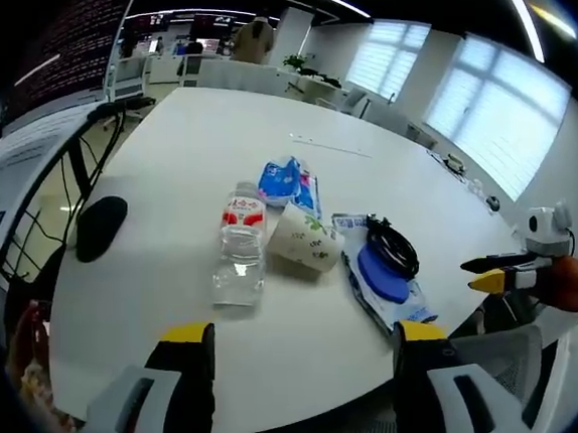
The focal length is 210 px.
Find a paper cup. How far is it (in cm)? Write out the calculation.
Location: (301, 239)
Opposite edges: (277, 226), (340, 255)
Size in the image = sqrt((340 - 277)^2 + (255 - 226)^2) = 69 px
True size ≈ 7.8 cm
Depth = focal length * true size / size in the image = 210 * 7.8 / 69 = 23.7 cm
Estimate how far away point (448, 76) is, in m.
1.777
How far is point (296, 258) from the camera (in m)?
0.238
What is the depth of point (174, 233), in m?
0.234
